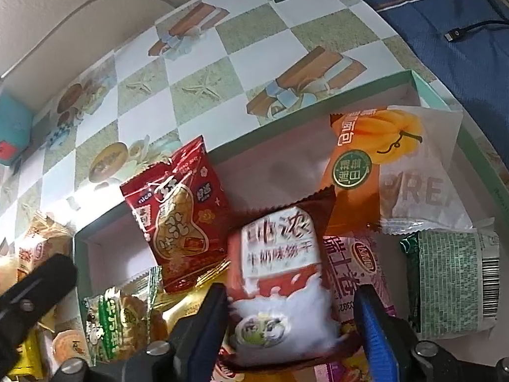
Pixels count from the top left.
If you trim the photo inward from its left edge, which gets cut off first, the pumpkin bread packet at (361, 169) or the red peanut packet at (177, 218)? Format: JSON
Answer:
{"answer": "the red peanut packet"}
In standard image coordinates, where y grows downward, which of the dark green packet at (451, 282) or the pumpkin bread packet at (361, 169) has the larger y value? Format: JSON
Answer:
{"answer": "the dark green packet"}
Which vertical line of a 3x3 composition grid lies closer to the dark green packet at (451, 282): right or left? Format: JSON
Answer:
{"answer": "right"}
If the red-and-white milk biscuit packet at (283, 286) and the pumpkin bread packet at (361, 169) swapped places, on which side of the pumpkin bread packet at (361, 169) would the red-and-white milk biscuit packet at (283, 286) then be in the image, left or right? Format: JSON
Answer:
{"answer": "right"}
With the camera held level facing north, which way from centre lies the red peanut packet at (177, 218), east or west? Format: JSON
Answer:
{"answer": "west"}
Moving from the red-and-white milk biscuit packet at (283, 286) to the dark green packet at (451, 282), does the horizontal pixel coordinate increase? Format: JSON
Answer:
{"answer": "yes"}
